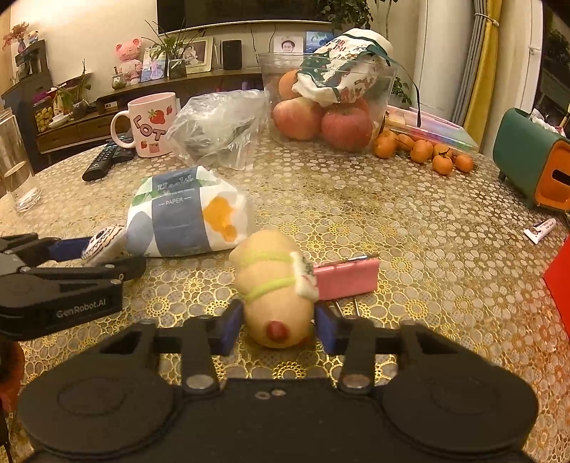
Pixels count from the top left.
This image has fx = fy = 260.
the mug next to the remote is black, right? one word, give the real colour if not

Pink

What's the range from the camera to the surface at [297, 265]? Tell me briefly.

Roughly 13.9 cm from the viewpoint.

As seen in the photo, which lies farther from the camera: the spot at [347, 277] or the surface at [457, 76]? Answer in a sentence.

The surface at [457, 76] is deeper.

How far from the camera would you say the surface at [411, 105] is? Tell me briefly.

About 133.1 cm.

Depth reading at the surface at [266, 147]? Tell me briefly.

39.2 cm, roughly.

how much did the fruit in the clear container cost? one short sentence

I can't tell the price of the fruit from a photo.

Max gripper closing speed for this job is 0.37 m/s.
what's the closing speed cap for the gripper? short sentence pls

The gripper closing speed is capped at 0.37 m/s.

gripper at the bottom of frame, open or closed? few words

Open, jaws apart

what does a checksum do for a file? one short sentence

It lets you check whether the file's data has been changed or corrupted.

